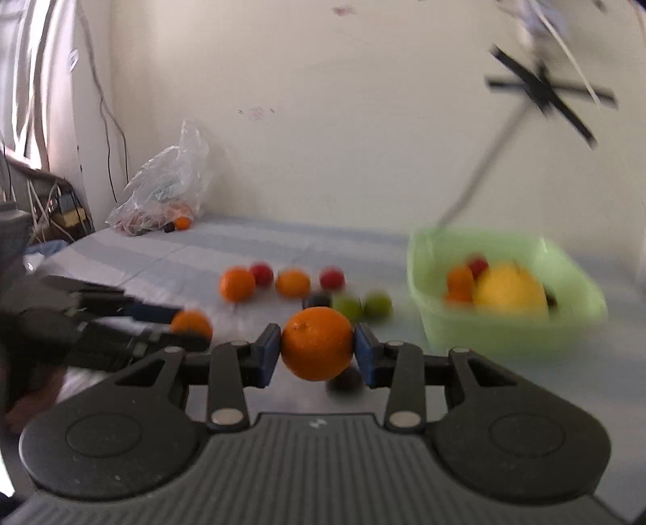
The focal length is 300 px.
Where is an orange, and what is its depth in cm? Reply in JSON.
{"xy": [317, 343], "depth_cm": 12.2}
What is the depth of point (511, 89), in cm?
31.3
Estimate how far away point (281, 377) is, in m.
0.206
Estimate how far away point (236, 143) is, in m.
0.565
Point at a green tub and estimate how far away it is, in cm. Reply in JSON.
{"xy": [504, 330], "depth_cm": 16.8}
